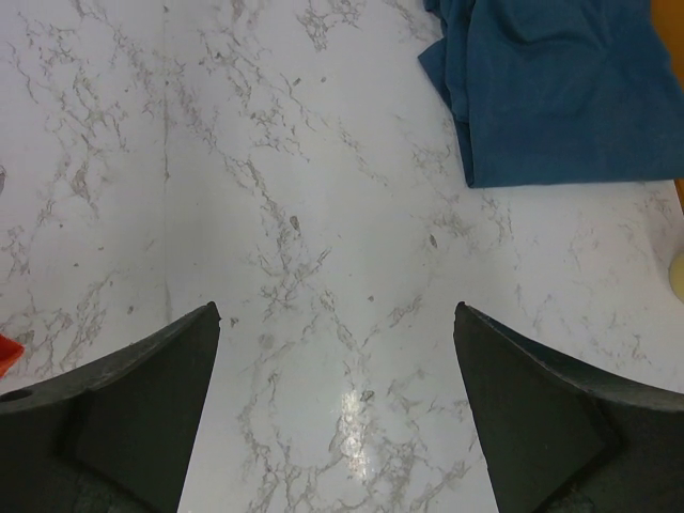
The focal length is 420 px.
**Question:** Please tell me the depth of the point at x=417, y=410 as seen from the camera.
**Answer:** 35cm

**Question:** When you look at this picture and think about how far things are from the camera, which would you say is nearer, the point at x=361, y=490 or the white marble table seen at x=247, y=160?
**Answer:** the point at x=361, y=490

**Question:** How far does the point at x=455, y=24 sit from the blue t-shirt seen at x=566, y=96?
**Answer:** 14cm

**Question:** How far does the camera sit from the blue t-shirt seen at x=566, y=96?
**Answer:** 42cm

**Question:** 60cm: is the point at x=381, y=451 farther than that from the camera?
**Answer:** no

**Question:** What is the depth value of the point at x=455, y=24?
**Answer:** 41cm

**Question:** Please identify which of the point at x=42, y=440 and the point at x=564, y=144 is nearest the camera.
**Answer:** the point at x=42, y=440

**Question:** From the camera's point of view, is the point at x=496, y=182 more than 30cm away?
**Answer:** yes

